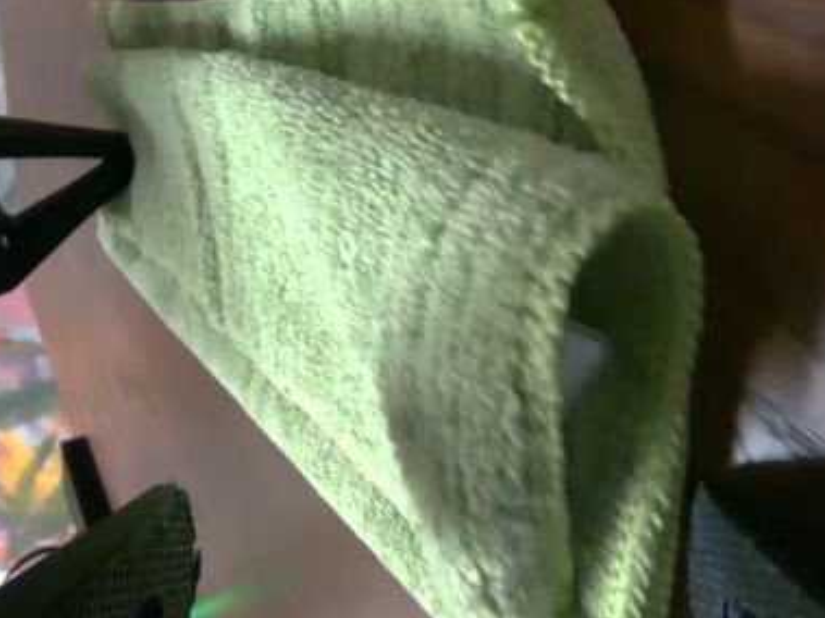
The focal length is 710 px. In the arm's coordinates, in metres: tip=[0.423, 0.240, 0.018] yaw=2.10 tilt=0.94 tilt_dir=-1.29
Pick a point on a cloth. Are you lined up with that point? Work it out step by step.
Cloth: pixel (395, 207)
Where the gripper would land, going straight down: (437, 535)
Gap right in the image ≈ -0.014 m
Gap up in the image ≈ 0.043 m
Image right, in the arm's axes = (cos(yaw), sin(yaw)) = (cos(2.10), sin(2.10)) = (-0.505, 0.863)
Image up, in the arm's axes = (-sin(yaw), cos(yaw)) = (-0.863, -0.505)
Move = gap right × image right + gap up × image up = -0.014 × (-0.505, 0.863) + 0.043 × (-0.863, -0.505) = (-0.030, -0.034) m
Goal = tip + move = (0.423, 0.240) + (-0.030, -0.034) = (0.393, 0.206) m
Distance to move = √((-0.030)² + (-0.034)²) = 0.045 m
Lined up (within 0.02 m)? 0.045 ≥ 0.02, so no
